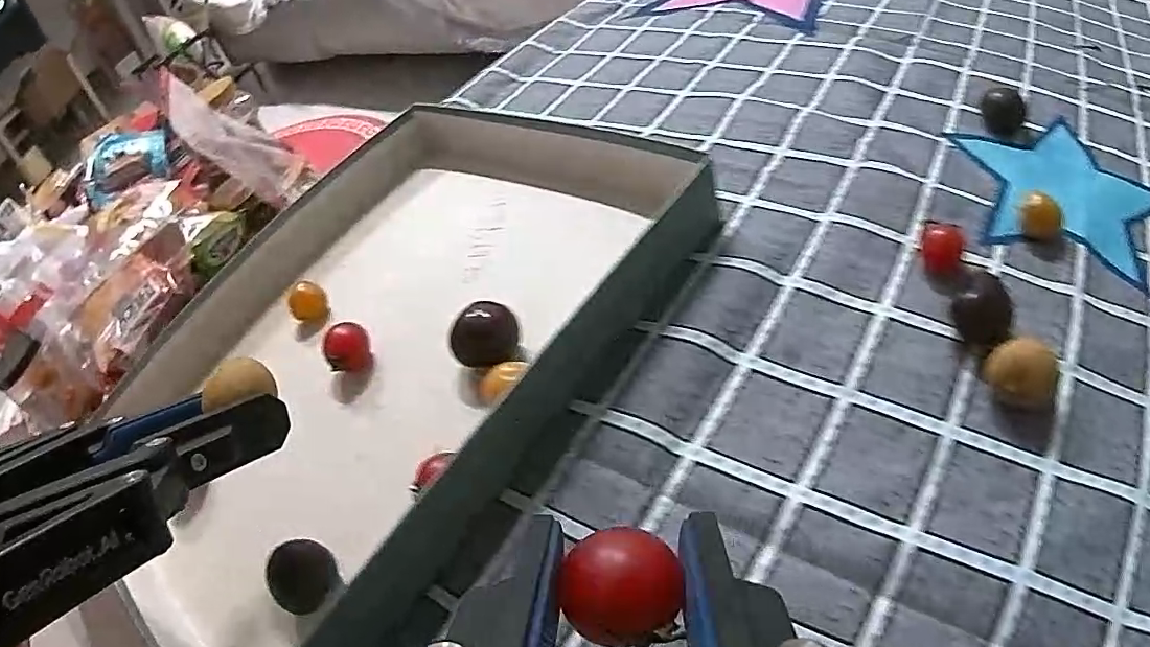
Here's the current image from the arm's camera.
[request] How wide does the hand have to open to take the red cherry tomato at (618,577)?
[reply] about 2.2 centimeters
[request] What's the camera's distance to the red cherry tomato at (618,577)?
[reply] about 10.5 centimeters
